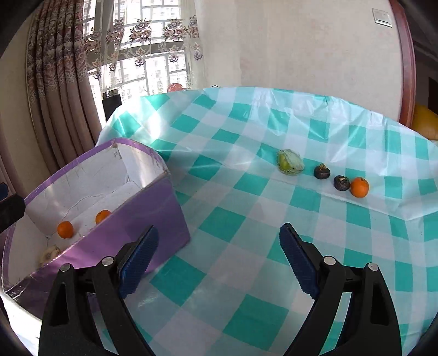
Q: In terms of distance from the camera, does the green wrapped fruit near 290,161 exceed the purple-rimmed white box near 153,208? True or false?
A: true
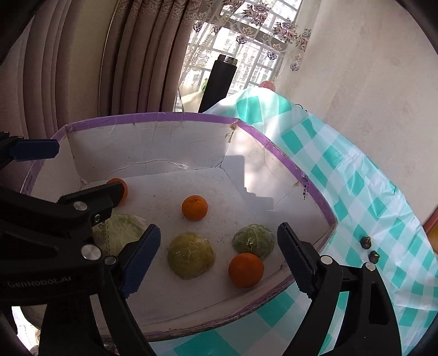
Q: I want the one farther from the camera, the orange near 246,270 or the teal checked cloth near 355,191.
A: the teal checked cloth
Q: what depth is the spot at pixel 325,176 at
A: 39.4 cm
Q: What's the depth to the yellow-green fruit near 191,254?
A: 18.4 cm
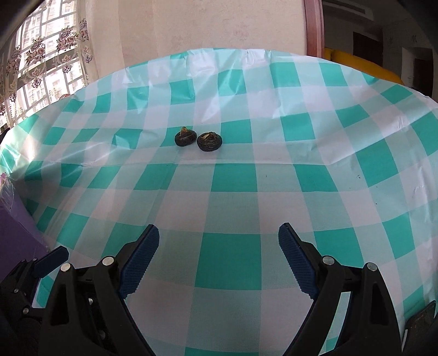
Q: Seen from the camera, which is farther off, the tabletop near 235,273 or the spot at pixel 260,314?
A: the tabletop near 235,273
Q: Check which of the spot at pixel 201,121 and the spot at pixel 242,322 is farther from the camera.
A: the spot at pixel 201,121
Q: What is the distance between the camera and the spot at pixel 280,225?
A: 16.2 cm
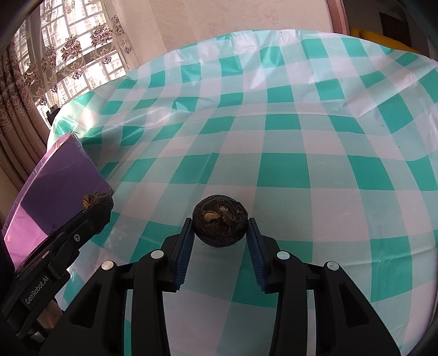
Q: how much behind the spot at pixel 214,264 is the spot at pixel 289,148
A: 7.3 cm
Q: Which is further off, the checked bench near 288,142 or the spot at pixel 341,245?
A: the checked bench near 288,142
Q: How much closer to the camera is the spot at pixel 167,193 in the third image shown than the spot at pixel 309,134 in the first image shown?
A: 17.5 cm
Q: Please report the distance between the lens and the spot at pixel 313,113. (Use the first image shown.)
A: 35.8 cm
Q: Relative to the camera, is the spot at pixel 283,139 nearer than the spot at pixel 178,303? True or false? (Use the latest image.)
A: false
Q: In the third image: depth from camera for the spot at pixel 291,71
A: 25.8 cm
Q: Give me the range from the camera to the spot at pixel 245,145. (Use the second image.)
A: 29.9 cm
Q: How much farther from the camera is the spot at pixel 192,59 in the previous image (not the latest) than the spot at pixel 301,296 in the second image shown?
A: 8.8 cm
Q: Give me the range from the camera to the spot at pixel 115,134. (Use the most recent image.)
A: 34.7 cm
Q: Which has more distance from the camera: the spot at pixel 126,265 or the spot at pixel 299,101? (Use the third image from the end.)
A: the spot at pixel 299,101
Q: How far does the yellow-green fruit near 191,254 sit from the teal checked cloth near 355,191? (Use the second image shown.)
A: 48.7 cm
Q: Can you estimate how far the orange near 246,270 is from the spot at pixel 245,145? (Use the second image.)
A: 20.8 cm
